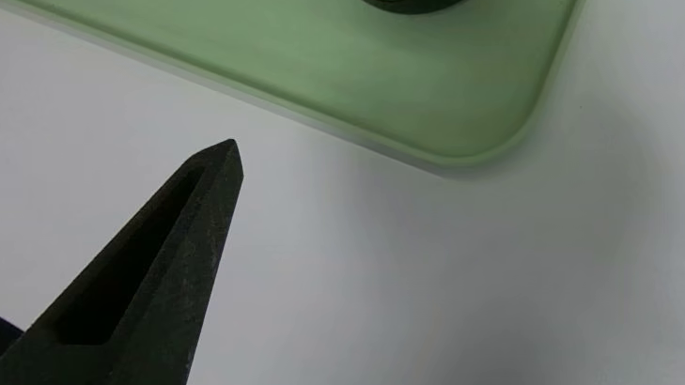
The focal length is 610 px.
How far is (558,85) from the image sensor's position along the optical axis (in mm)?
228

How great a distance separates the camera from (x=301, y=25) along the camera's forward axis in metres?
0.273

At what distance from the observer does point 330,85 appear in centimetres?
26.4

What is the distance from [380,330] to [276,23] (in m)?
0.142

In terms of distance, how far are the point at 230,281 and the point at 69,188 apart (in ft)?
0.329

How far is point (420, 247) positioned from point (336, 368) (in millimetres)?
59

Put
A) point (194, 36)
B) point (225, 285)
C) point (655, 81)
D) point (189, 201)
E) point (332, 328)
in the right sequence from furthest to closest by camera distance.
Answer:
1. point (194, 36)
2. point (225, 285)
3. point (332, 328)
4. point (655, 81)
5. point (189, 201)

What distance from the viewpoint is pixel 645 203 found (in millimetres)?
211

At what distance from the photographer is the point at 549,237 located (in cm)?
22.2

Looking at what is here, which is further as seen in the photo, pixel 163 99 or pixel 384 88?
pixel 163 99

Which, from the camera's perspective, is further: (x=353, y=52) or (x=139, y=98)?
(x=139, y=98)

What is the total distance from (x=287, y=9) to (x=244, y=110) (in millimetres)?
49

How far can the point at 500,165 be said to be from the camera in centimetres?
23.3

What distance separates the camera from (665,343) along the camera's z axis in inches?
7.97

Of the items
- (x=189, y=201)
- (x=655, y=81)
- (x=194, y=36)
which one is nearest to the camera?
(x=189, y=201)

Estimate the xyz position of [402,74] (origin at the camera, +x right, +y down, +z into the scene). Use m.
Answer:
(0.025, -0.049, 0.252)

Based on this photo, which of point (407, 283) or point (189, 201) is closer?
point (189, 201)

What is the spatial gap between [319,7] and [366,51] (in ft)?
0.105

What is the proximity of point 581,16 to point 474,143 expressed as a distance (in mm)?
65

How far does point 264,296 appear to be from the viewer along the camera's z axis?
0.863ft

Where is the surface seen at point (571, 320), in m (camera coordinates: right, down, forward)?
(0.084, 0.047, 0.215)

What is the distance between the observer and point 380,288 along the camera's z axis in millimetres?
244

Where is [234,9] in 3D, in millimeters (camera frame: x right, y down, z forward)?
(-49, -84, 287)
